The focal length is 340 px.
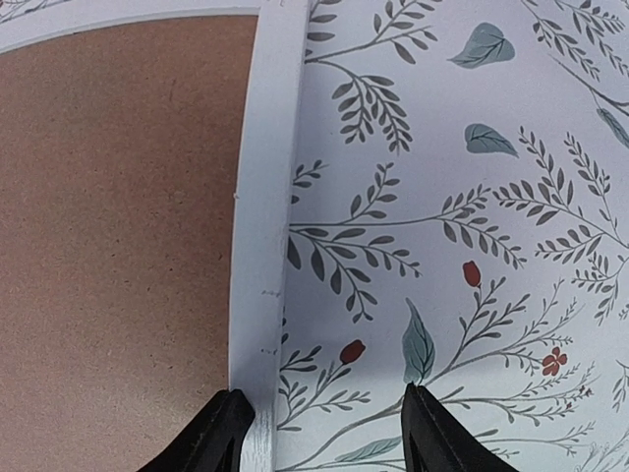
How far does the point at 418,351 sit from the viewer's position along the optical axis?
0.111m

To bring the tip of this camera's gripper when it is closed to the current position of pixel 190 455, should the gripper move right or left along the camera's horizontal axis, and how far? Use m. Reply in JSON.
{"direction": "left", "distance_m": 0.029}

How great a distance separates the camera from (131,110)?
0.321 feet

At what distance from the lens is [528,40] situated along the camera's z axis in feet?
0.345

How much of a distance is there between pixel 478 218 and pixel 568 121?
6.4 centimetres

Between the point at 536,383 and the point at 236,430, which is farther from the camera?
the point at 536,383

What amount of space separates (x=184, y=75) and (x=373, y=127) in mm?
66

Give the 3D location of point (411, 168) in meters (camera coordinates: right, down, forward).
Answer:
(0.032, -0.022, 0.107)

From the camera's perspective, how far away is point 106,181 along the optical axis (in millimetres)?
99

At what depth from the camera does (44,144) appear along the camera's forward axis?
99 millimetres

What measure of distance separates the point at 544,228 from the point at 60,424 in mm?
226

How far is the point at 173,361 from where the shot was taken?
10.2 centimetres

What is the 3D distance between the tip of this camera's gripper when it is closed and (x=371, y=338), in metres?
0.030

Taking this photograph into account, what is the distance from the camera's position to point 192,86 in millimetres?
97

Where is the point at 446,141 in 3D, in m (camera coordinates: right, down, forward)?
(0.045, -0.032, 0.107)

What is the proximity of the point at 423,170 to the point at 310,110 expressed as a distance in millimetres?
43

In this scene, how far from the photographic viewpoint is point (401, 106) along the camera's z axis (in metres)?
0.106

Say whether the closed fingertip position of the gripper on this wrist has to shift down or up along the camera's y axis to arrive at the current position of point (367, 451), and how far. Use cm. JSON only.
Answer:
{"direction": "down", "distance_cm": 3.4}

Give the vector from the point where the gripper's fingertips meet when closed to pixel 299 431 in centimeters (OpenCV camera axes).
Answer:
(-0.8, 2.2, 1.9)

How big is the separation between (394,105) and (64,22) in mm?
139

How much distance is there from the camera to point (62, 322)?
103 millimetres

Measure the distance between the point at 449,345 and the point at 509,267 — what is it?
0.036 meters

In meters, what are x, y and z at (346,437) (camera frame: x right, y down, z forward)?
(0.012, 0.078, 0.113)
